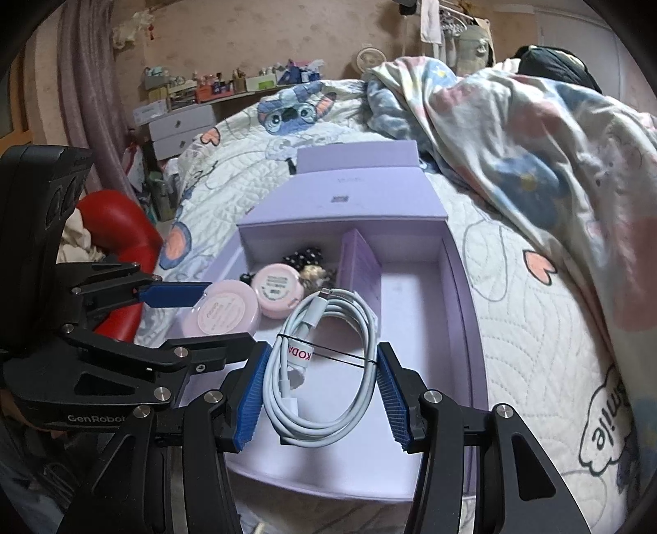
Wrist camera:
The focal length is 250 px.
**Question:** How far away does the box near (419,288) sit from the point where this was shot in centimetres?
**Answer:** That's 23.1 centimeters.

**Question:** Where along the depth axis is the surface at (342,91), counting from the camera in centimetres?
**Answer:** The camera is 62.0 centimeters from the surface at (342,91).

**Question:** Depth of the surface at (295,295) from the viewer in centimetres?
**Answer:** About 22.2 centimeters from the camera.

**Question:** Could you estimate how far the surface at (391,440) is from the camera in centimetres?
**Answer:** 14.1 centimeters, roughly.

